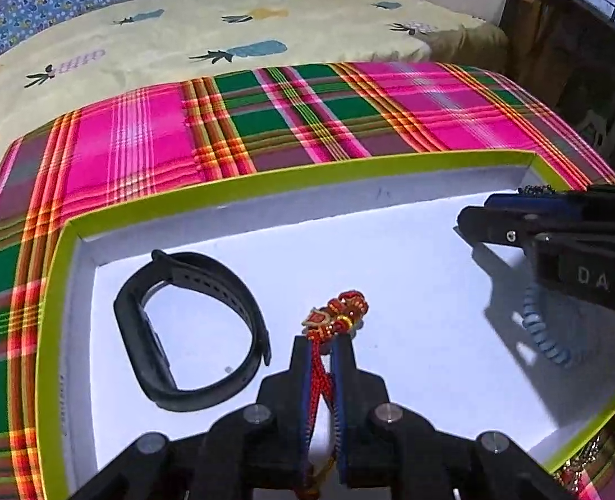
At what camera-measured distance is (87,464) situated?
8.9cm

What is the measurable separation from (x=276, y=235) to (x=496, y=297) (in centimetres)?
11.3

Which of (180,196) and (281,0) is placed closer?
(180,196)

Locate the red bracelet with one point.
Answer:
(339, 315)

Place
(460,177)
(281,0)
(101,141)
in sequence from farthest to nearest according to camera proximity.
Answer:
1. (281,0)
2. (101,141)
3. (460,177)

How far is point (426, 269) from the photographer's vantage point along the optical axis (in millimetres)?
160

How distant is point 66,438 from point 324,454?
9.2 cm

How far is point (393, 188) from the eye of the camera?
0.18 m

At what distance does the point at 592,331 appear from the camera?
0.436 feet

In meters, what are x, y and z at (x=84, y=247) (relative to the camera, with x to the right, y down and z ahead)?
(-0.104, -0.002, 0.137)

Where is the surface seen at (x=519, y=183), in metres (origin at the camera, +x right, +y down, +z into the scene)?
(0.145, -0.046, 0.202)

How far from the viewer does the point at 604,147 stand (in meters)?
0.88

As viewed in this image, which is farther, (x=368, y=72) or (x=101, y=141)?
(x=368, y=72)

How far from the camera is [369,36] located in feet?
2.05

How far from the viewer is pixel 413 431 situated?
66 millimetres

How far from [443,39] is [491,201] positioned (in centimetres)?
75.7

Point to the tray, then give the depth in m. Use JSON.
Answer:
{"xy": [61, 264], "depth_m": 0.118}

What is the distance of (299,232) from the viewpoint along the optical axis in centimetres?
17.0

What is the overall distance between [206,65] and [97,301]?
0.46 metres
